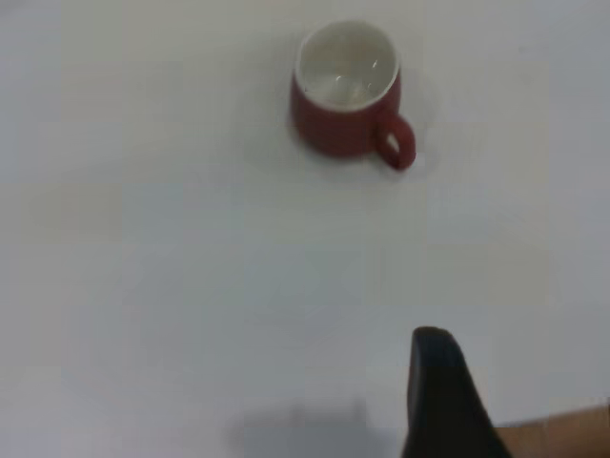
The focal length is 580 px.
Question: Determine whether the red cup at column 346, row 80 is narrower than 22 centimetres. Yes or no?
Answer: yes

